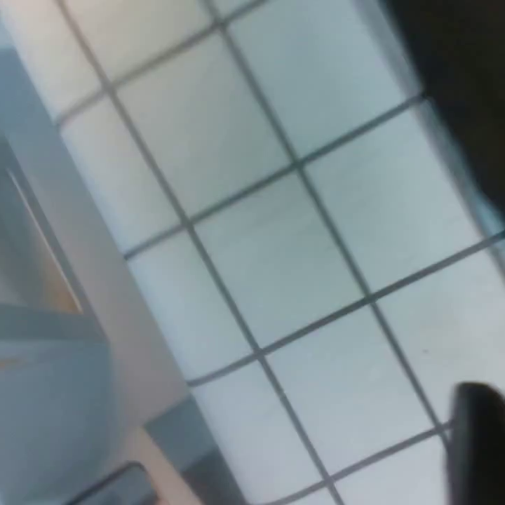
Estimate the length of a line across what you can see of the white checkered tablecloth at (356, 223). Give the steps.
Actual size ≈ 11.1 cm
Opposite edges: (158, 324), (464, 169)
Size in the image = √((464 - 158)² + (324 - 169)²) = 343 px
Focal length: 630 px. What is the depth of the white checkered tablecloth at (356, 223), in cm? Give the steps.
Distance from the camera = focal length × actual size / size in the image = 630 × 11.1 / 343 = 20.4 cm
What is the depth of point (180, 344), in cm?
21.4
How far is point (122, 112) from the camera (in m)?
0.206
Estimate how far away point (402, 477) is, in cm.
21.2
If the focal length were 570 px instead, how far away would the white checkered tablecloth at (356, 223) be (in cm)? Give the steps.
Distance from the camera = focal length × actual size / size in the image = 570 × 11.1 / 343 = 18.4 cm
